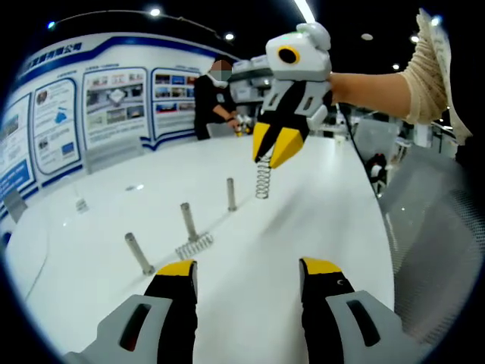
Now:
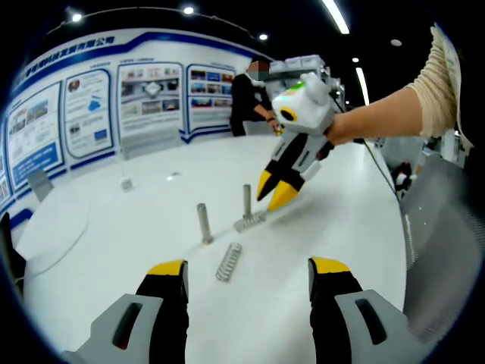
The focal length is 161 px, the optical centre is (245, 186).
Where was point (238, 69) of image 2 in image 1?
[202, 70]
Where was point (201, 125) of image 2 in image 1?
[166, 131]
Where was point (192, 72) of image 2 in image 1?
[157, 76]
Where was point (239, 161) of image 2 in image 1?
[198, 166]
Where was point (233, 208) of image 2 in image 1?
[182, 227]
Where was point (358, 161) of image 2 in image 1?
[330, 156]
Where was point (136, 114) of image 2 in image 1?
[101, 123]
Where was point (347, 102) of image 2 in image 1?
hidden
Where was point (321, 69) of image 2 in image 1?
hidden
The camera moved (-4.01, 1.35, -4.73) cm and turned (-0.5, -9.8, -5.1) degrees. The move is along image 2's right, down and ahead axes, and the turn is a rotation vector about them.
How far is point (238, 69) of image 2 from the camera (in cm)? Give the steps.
In image 1: (202, 70)
Lens distortion: too large to triangulate
Estimated depth ≈ 233.1 cm
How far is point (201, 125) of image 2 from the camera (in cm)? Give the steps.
In image 1: (166, 131)
Lens distortion: too large to triangulate
Estimated depth ≈ 223.8 cm
